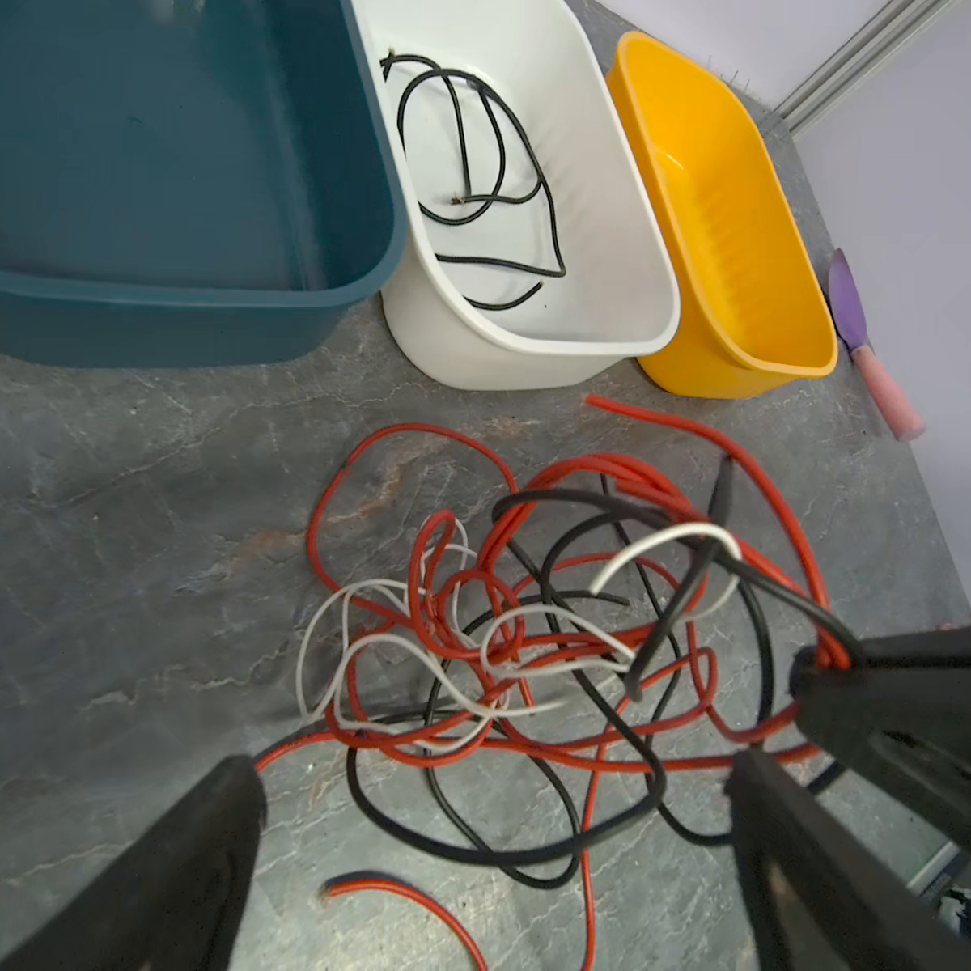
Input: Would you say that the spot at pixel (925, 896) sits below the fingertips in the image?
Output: Yes.
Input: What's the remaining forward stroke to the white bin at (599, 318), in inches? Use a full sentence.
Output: To be level with the white bin at (599, 318), the gripper must still advance 11 in.
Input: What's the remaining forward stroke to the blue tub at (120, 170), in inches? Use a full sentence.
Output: To be level with the blue tub at (120, 170), the gripper must still advance 8 in.
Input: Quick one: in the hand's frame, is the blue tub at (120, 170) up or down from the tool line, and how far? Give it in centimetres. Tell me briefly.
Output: Move the gripper 9 cm up.
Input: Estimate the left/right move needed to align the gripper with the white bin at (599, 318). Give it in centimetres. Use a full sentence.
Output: To be in line with the white bin at (599, 318), the fingertips should slide 8 cm to the right.
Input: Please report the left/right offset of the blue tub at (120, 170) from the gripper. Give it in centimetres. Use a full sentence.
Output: The lateral shift required before the jaws line up with the blue tub at (120, 170) is 15 cm to the left.
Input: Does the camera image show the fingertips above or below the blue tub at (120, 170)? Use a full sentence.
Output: The fingertips appear below the blue tub at (120, 170) in the camera image.
